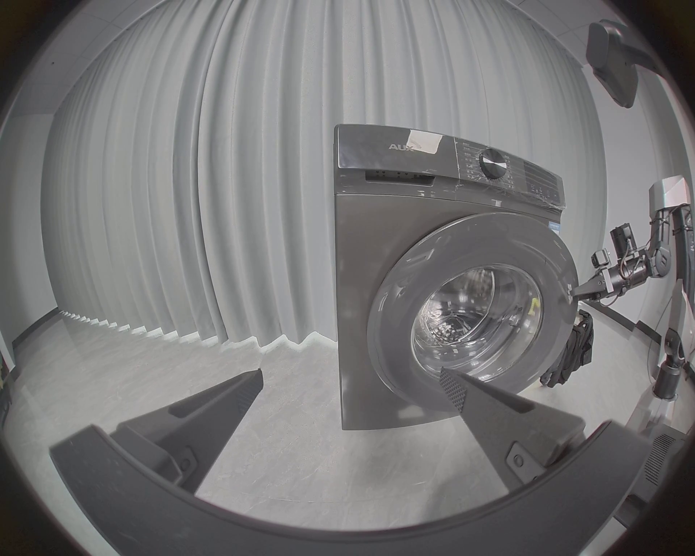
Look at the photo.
**the depth at the surface at (391, 193) (m)?**
Depth: 0.300 m.

**Tell me whether the surface at (244, 348) is closer to the camera than the surface at (218, 172).**
nope

**Looking at this photo, what's the depth of the surface at (411, 178) (m)?**
It's roughly 0.290 m from the lens.

**The surface at (411, 178) and the surface at (244, 348): distance (m)?**
Somewhere around 1.119 m.

**Length of the straight line joining the surface at (413, 219) and the surface at (480, 210) (m)?**
Somewhere around 0.144 m.

